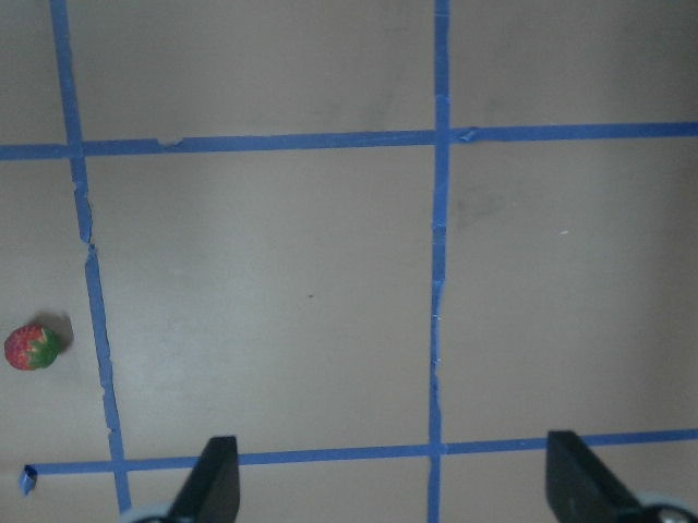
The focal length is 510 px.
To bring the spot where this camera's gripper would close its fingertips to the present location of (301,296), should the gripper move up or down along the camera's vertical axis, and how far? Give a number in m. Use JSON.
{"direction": "up", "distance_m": 0.033}

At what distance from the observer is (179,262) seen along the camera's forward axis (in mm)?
354

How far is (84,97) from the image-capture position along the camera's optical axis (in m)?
0.327

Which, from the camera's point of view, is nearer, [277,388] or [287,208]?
[287,208]

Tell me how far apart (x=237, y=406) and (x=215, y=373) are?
0.103 feet

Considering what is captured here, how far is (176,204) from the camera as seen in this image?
0.345m

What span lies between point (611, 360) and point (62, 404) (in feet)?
1.358

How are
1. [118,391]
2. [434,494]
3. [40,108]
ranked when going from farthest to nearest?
[434,494] > [118,391] > [40,108]

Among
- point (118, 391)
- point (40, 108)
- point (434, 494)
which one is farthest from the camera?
point (434, 494)

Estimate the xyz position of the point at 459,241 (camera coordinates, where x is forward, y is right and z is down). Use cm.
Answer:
(36.0, 7.8, -1.5)

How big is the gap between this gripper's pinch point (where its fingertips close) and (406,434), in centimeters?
24.6

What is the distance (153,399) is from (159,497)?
8.5cm

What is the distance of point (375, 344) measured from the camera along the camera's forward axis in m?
0.375

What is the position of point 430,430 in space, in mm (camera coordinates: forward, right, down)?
(393, 62, 130)

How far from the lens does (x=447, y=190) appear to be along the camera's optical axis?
35.2 cm

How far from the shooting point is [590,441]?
40.2 cm

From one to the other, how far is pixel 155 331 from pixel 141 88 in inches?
6.56

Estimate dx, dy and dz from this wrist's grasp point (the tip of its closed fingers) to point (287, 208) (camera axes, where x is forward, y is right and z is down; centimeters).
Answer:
(18.9, -5.6, -9.5)

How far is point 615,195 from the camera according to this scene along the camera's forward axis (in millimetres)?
358

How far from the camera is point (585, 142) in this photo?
349 mm

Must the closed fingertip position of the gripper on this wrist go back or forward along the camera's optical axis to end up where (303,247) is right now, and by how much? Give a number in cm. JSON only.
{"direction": "forward", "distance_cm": 19.6}

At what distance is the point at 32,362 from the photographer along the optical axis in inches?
13.29

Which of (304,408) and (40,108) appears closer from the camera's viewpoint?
(40,108)

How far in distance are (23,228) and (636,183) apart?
426 mm

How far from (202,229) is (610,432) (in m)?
0.350

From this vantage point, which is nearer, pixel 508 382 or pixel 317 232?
pixel 317 232

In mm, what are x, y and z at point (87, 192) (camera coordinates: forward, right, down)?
(340, -177, -48)
